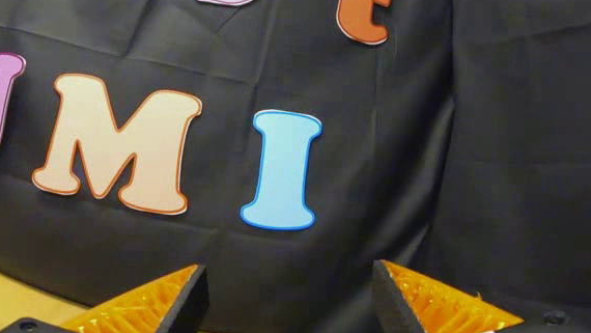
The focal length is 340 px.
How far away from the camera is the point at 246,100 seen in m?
0.733

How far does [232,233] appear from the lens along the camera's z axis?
709 mm

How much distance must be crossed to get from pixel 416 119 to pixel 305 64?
0.346m

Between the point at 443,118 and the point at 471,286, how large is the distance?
0.542 m

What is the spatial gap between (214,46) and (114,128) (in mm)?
316

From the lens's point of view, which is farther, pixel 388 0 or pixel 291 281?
pixel 388 0

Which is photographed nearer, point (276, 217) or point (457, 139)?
point (276, 217)

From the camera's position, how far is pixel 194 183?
27.27 inches

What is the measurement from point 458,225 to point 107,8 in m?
1.101

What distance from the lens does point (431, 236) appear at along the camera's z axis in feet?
2.859

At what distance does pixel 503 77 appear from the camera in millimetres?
754

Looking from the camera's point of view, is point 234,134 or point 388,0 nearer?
point 234,134

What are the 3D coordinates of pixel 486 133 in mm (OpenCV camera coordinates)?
(517, -83, 784)

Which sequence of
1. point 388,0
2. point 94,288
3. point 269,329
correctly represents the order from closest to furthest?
point 94,288 < point 269,329 < point 388,0

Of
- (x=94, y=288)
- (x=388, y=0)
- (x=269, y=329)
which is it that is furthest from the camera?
(x=388, y=0)

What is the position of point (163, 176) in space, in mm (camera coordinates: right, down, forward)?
(-282, 32, 670)

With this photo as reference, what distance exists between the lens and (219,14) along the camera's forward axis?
0.714 metres

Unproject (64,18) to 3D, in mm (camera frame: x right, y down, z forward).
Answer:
(-571, -384, 583)

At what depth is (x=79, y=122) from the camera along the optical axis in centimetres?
60.6

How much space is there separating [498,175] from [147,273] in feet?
2.859

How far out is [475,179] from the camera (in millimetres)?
792

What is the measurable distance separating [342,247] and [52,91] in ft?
2.621

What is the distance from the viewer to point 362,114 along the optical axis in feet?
2.665
